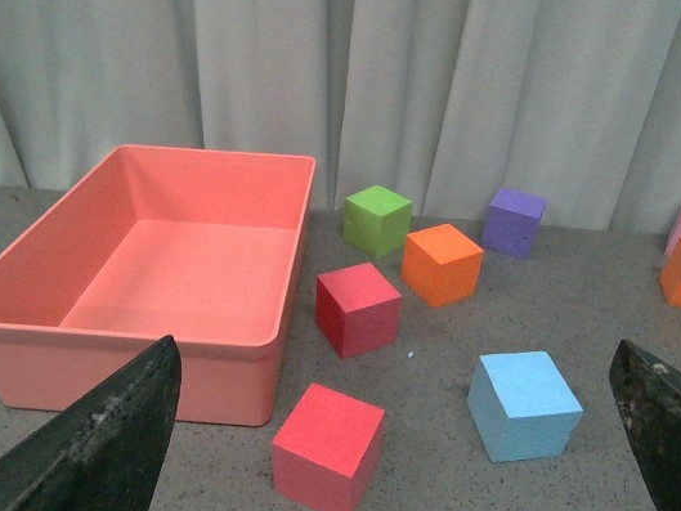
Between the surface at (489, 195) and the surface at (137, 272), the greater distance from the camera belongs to the surface at (489, 195).
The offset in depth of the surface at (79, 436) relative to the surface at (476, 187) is -64.6 cm.
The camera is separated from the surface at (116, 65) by 64.2 cm.
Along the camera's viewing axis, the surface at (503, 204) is 65.1 cm out.
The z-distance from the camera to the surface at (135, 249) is 62.9 cm.
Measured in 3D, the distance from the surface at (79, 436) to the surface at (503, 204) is 63.7 cm.
